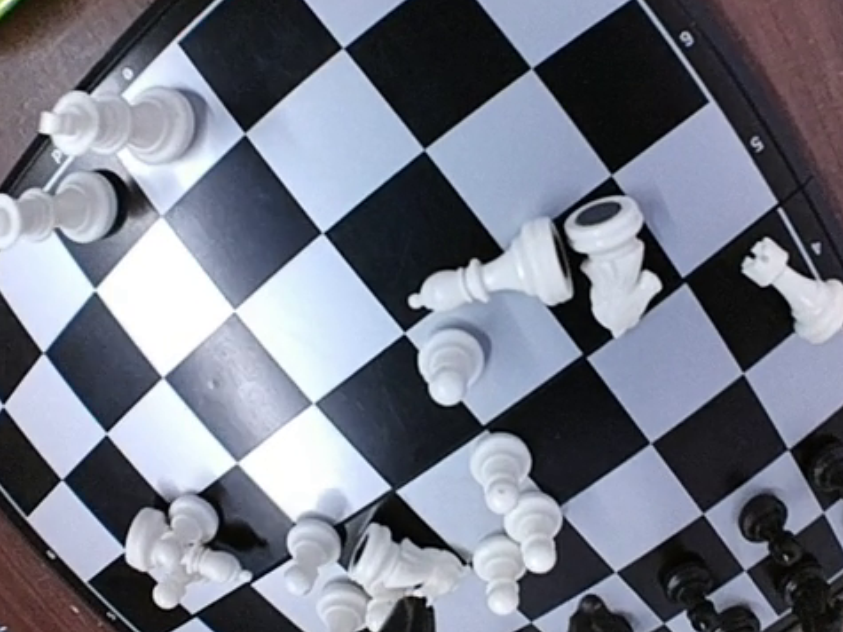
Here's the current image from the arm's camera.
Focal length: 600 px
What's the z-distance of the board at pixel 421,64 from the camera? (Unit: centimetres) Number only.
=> 13.2
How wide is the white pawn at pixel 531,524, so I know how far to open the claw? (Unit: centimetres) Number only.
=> 1.4
